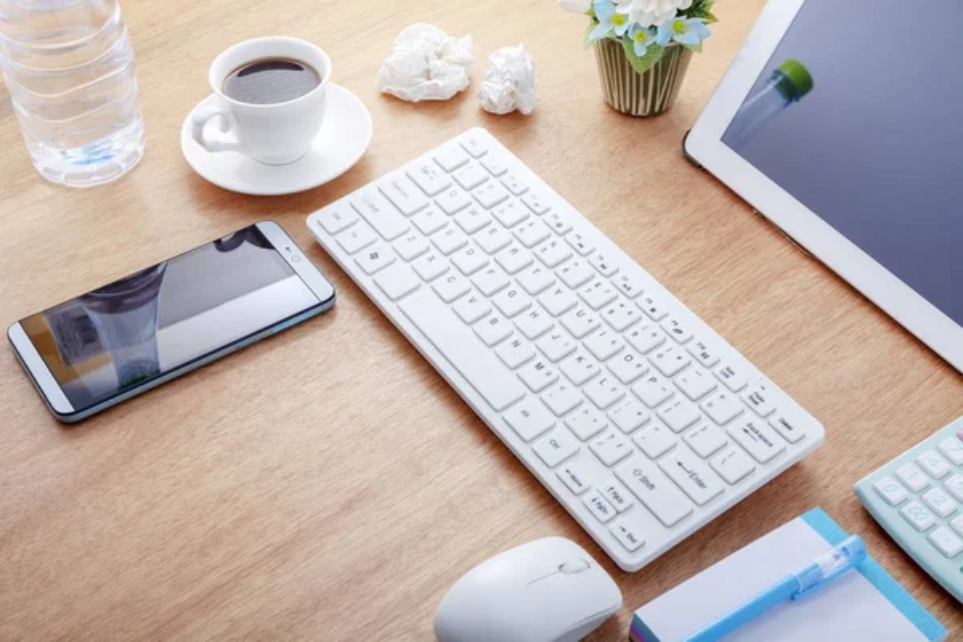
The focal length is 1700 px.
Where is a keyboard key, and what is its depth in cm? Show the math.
Position in the image: (463, 350)
Endpoints: (410, 297), (546, 413)
Size in the image = √((546 - 410)² + (413 - 297)²) = 179 px
Real size ≈ 9.4 cm
Depth = focal length × real size / size in the image = 1700 × 9.4 / 179 = 89.3 cm
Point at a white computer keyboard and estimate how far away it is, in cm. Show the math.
Position in the image: (564, 345)
Endpoints: (376, 182), (747, 495)
Size in the image = √((747 - 376)² + (495 - 182)²) = 485 px
Real size ≈ 25.6 cm
Depth = focal length × real size / size in the image = 1700 × 25.6 / 485 = 89.7 cm
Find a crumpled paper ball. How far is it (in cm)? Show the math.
Position in the image: (427, 65)
Endpoints: (377, 77), (474, 53)
Size in the image = √((474 - 377)² + (77 - 53)²) = 100 px
Real size ≈ 6.1 cm
Depth = focal length × real size / size in the image = 1700 × 6.1 / 100 = 103.7 cm
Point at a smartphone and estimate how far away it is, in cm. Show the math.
Position in the image: (167, 321)
Endpoints: (29, 373), (312, 267)
Size in the image = √((312 - 29)² + (373 - 267)²) = 302 px
Real size ≈ 16.1 cm
Depth = focal length × real size / size in the image = 1700 × 16.1 / 302 = 90.6 cm
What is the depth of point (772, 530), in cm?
84.2
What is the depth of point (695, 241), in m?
0.970
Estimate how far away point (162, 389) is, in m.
0.888
